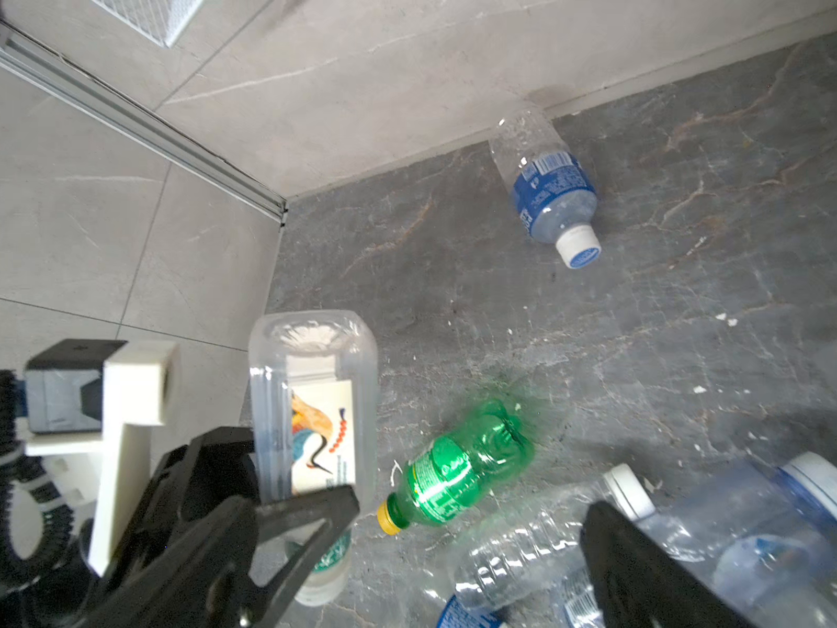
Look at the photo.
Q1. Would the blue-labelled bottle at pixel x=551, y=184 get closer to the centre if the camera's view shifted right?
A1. yes

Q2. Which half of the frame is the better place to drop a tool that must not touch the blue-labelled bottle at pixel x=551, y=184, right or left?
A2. left

